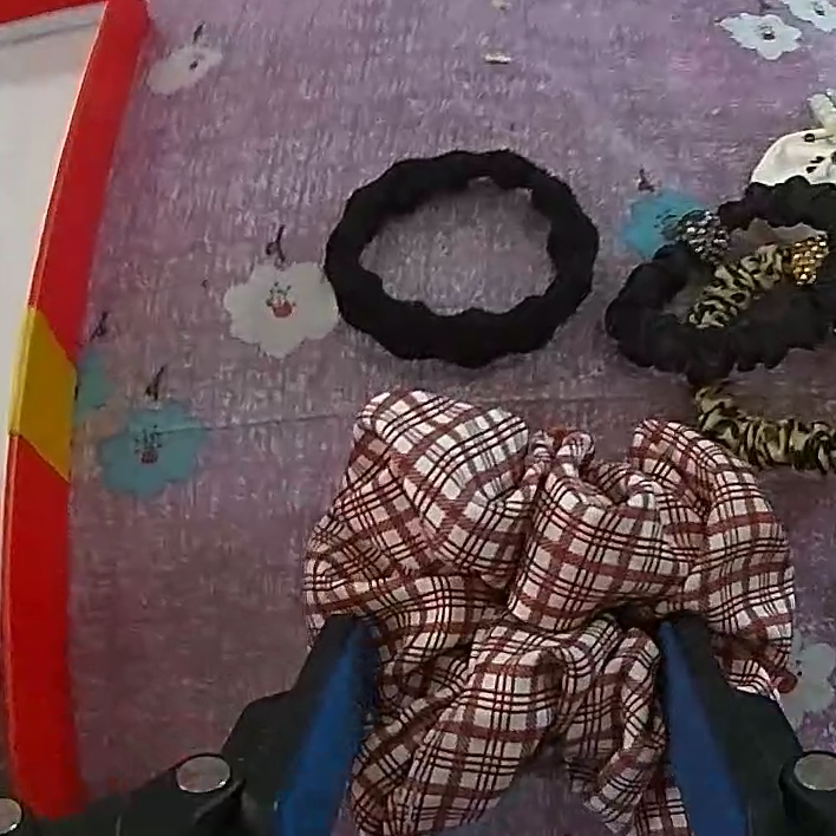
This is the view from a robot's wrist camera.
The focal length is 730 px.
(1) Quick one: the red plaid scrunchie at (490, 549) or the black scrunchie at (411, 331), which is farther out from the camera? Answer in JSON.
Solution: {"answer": "black scrunchie"}
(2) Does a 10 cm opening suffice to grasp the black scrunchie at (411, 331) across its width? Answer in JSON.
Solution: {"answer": true}
